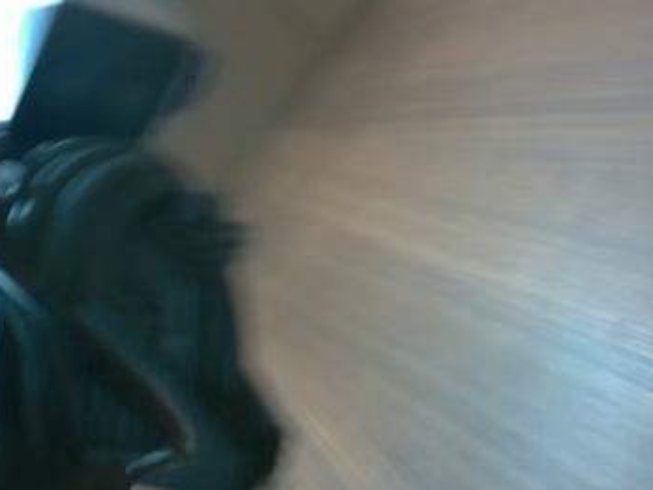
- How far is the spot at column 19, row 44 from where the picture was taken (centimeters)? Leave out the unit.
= 14.9
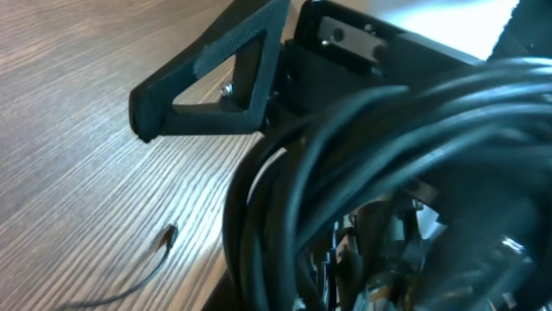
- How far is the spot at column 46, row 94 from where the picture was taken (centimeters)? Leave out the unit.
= 25.6
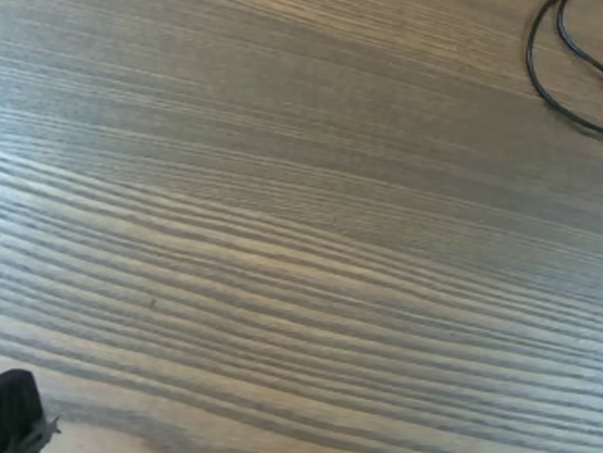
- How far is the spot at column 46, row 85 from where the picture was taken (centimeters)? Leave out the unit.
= 32.4
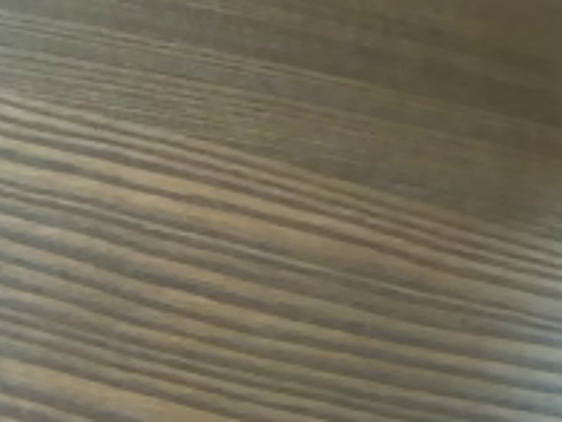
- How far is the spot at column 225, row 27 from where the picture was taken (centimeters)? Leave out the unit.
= 34.4
